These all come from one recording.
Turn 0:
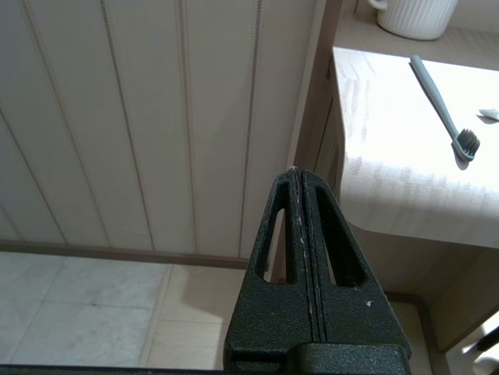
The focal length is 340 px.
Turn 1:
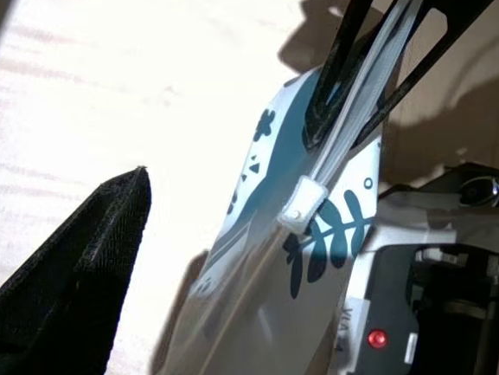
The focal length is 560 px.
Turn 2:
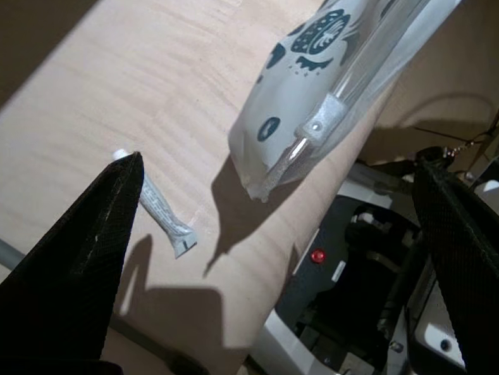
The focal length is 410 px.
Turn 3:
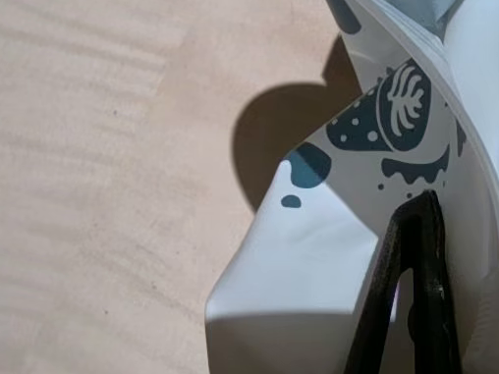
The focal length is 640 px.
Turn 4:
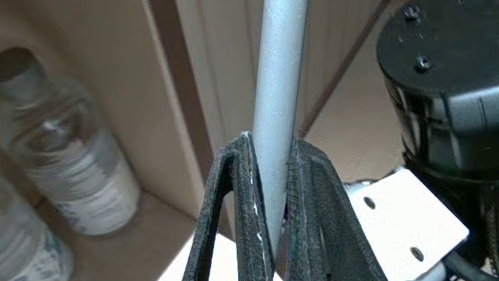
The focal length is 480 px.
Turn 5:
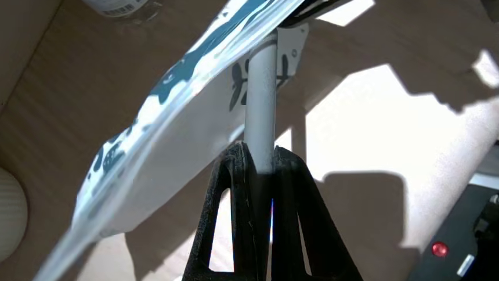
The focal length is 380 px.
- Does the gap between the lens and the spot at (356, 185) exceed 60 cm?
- No
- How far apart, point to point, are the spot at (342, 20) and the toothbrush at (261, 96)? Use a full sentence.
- The toothbrush at (261, 96) lies at a distance from the spot at (342, 20) of about 18.0 cm.
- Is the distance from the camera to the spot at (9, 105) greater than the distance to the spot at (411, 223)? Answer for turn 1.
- No
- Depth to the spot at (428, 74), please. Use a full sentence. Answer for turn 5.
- The distance from the camera to the spot at (428, 74) is 26.5 cm.
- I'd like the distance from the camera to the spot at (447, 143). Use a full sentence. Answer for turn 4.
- The spot at (447, 143) lies at roughly 17.0 cm from the camera.
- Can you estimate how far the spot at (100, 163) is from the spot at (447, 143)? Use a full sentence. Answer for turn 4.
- The spot at (100, 163) lies at a distance from the spot at (447, 143) of about 25.4 cm.
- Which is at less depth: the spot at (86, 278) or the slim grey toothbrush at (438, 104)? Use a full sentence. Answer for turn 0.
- Between the spot at (86, 278) and the slim grey toothbrush at (438, 104), the one more in the foreground is the slim grey toothbrush at (438, 104).
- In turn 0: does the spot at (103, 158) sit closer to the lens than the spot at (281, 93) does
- No
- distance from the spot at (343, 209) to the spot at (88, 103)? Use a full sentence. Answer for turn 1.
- Measured in 3D, the distance from the spot at (343, 209) to the spot at (88, 103) is 17.0 cm.
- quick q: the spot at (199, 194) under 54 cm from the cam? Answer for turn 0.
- No
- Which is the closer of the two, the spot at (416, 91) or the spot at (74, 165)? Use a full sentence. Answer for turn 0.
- Measured from the camera, the closer of the spot at (416, 91) and the spot at (74, 165) is the spot at (416, 91).
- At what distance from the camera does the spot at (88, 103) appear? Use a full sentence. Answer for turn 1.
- Looking through the camera, the spot at (88, 103) is about 30.0 cm away.
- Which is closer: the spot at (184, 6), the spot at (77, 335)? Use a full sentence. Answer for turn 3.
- Of the spot at (184, 6) and the spot at (77, 335), the lower depth value goes to the spot at (77, 335).
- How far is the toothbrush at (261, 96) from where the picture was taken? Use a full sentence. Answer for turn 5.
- The toothbrush at (261, 96) lies at roughly 12.8 cm from the camera.
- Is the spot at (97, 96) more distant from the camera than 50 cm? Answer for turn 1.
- No
